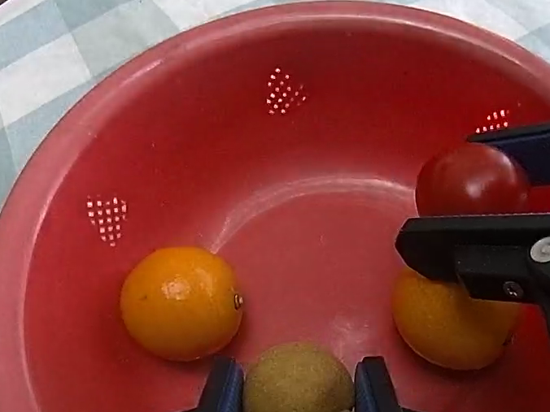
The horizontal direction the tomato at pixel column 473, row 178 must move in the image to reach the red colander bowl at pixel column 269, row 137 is left.
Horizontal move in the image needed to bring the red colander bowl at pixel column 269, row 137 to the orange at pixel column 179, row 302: left.
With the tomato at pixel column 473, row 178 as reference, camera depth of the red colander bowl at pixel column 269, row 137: farther.
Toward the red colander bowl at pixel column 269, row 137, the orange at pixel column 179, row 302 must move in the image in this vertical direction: up.
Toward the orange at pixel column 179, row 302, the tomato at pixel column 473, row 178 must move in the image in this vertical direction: down.
